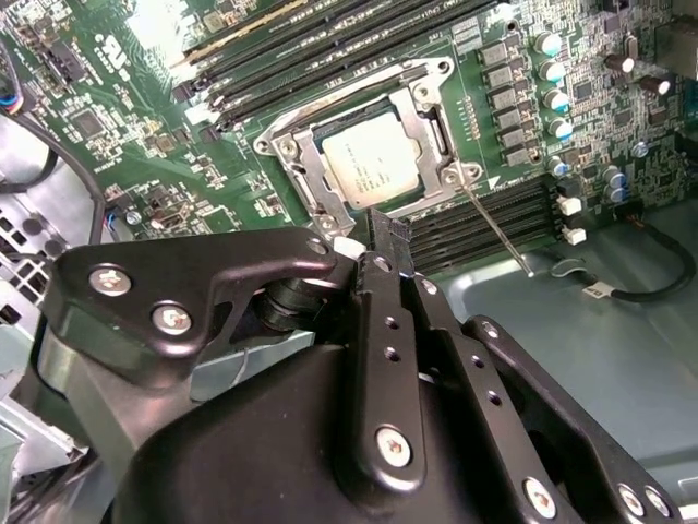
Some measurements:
Is the surface at column 542, row 489 farther from the camera than the small flat square cpu near column 371, row 163?
A. No B. Yes
A.
Camera distance of the surface at column 76, row 323?
A. 47 mm B. 67 mm C. 32 mm D. 22 mm
B.
Estimate how far from the lens the surface at column 585, row 155 is.
A. 116 mm B. 423 mm C. 221 mm D. 60 mm
C.
How far from the camera would you say the surface at column 93, row 195 is?
A. 139 mm B. 219 mm
B.
how far apart the thin silvery cpu cover near column 308, row 164 and the small flat square cpu near column 371, row 163
A. 69 mm B. 32 mm
B.
Under 400 mm from the camera, the thin silvery cpu cover near column 308, row 164?
A. No B. Yes
B.
